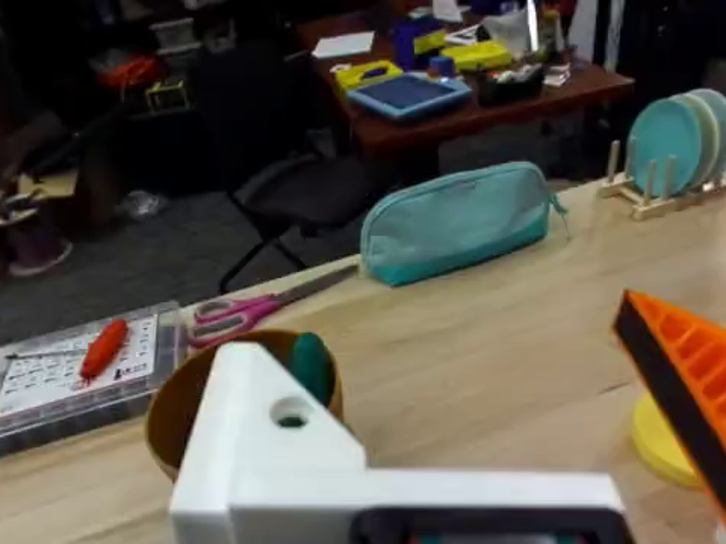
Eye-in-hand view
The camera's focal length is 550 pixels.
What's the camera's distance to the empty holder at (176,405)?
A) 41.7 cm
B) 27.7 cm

A

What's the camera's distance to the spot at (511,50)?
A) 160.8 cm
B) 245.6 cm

A

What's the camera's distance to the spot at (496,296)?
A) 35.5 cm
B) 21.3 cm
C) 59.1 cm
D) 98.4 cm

C

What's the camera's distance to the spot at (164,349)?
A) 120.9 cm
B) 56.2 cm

B

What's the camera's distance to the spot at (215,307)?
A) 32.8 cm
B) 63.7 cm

B

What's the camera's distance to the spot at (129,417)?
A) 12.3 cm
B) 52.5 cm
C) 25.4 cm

B

